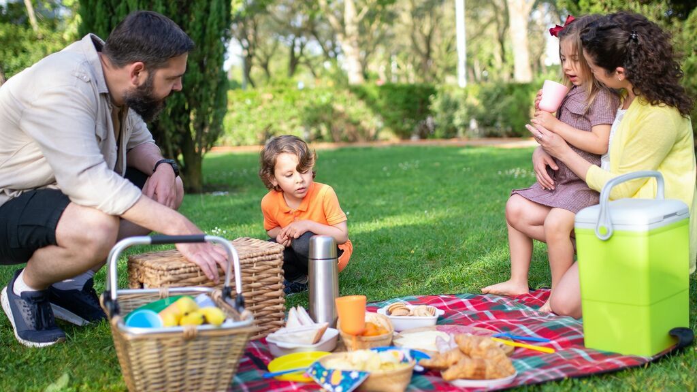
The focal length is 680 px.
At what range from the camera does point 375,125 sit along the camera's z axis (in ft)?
59.1

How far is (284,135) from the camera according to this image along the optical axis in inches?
149

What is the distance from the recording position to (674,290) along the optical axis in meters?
2.66

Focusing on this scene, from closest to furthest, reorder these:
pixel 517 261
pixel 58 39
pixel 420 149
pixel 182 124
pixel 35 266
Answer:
pixel 35 266 < pixel 517 261 < pixel 182 124 < pixel 420 149 < pixel 58 39

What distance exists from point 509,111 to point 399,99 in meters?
2.88

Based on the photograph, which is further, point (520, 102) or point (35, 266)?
point (520, 102)

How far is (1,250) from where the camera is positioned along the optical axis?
2.88m

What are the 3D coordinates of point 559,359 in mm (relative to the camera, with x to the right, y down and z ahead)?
(796, 619, 2561)

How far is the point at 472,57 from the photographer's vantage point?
4197 centimetres

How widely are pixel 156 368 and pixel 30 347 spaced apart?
1162mm

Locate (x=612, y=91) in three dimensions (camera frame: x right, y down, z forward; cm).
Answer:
(125, -50, 321)

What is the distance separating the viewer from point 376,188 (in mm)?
8352

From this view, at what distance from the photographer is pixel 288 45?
1663 inches

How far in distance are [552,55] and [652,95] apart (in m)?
1.15

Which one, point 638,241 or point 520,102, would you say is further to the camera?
point 520,102

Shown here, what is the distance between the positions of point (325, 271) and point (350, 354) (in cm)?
67

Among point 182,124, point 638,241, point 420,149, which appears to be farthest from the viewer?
point 420,149

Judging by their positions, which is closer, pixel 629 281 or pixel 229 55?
pixel 629 281

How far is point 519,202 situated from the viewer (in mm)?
3432

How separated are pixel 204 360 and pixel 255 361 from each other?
54cm

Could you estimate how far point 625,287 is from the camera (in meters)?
2.52

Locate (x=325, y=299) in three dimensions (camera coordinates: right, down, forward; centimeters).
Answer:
(-10, 46, 299)

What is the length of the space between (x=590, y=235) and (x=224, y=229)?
12.3 feet
